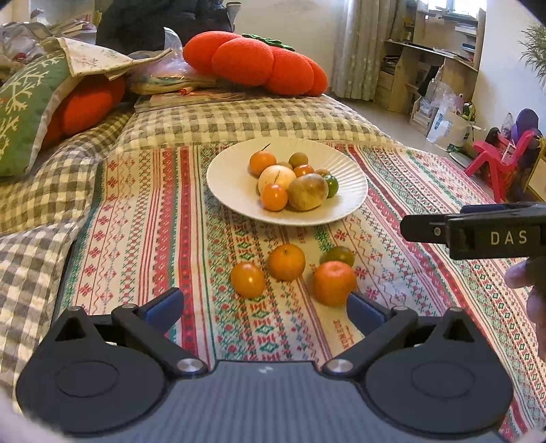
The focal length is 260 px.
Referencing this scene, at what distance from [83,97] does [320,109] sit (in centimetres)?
51.1

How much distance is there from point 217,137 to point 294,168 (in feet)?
0.476

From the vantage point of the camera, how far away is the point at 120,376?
0.162 ft

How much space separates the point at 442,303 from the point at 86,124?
27.38 inches

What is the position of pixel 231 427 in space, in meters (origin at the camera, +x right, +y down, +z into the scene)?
(-0.007, 0.039, 0.040)

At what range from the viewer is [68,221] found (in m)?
0.274

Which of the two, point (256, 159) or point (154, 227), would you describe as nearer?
point (154, 227)

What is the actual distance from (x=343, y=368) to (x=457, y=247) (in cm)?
11.7

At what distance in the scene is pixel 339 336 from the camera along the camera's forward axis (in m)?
0.214

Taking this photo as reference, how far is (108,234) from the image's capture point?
297mm

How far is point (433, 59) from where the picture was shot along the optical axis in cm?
141.7

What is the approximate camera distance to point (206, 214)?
1.083 ft

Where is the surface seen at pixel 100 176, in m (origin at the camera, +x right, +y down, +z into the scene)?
(-0.272, -0.094, 0.351)

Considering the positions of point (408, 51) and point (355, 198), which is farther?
point (408, 51)

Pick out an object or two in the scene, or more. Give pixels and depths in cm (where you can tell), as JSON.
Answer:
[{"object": "striped cloth", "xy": [143, 218], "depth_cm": 32.2}, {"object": "checked quilt", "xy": [218, 119], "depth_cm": 41.3}, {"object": "red toy chair", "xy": [495, 160]}, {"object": "white plate", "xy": [225, 184], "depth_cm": 32.1}, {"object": "green pillow", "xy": [24, 109]}]

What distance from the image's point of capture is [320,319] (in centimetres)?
22.7

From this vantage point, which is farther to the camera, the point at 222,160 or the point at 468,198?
the point at 468,198

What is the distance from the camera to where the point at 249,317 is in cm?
22.8
